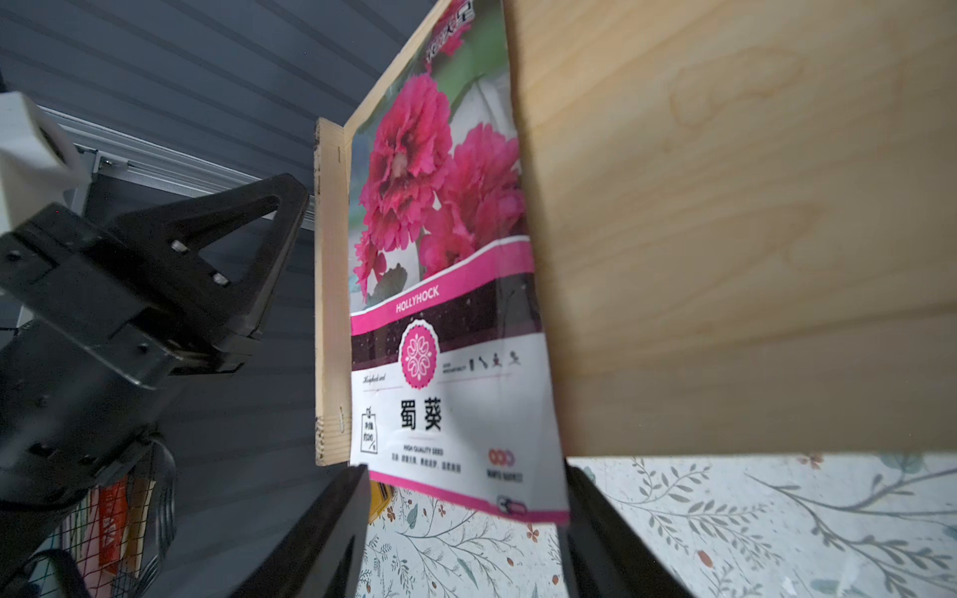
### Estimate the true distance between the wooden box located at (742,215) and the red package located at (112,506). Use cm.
49.3

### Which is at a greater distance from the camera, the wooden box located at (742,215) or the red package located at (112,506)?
red package

